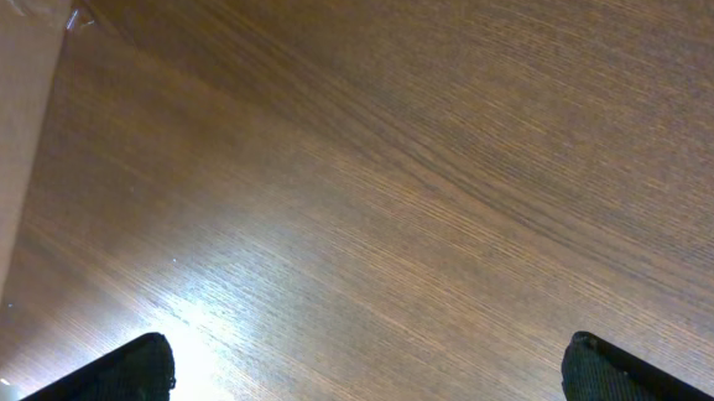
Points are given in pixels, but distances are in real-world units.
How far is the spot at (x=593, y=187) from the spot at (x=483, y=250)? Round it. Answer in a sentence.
distance from the spot at (x=593, y=187) to the spot at (x=483, y=250) is roughly 8 cm
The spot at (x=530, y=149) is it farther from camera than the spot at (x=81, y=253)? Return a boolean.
false
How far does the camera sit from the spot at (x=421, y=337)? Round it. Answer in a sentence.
The z-distance from the camera to the spot at (x=421, y=337) is 29 cm.
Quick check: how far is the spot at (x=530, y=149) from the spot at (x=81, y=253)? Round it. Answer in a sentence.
As the crow flies, the spot at (x=530, y=149) to the spot at (x=81, y=253) is 40 cm.
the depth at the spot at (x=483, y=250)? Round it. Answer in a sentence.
In this image, the depth of the spot at (x=483, y=250) is roughly 27 cm.
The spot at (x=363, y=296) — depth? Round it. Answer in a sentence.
The distance between the lens and the spot at (x=363, y=296) is 30 cm.
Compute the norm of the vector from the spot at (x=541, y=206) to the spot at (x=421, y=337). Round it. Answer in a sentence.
The 3D distance between the spot at (x=541, y=206) and the spot at (x=421, y=337) comes to 13 cm.
